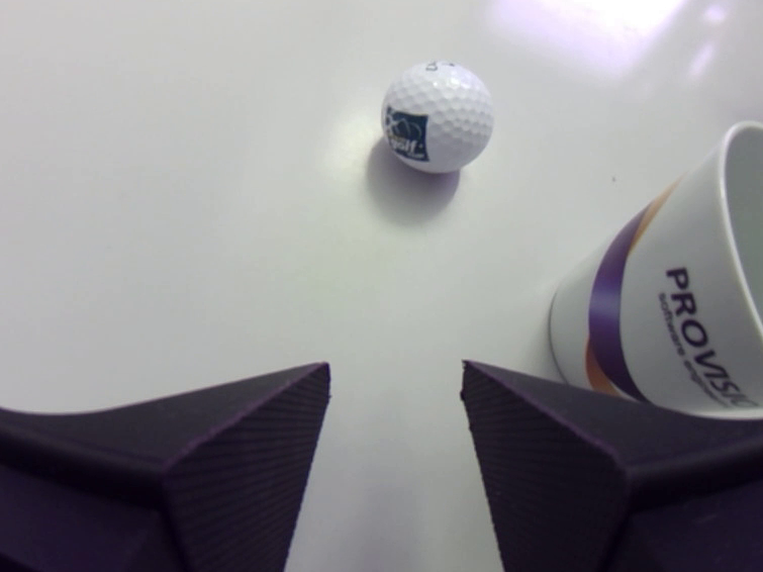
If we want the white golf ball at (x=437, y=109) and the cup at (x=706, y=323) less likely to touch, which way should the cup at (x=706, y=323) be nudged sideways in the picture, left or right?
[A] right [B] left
A
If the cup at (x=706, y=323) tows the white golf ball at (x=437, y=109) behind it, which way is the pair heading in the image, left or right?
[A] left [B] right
B
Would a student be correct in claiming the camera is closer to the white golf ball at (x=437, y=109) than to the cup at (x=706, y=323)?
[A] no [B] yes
A
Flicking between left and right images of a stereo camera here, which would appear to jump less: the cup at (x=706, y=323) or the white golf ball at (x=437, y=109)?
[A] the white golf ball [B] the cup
A
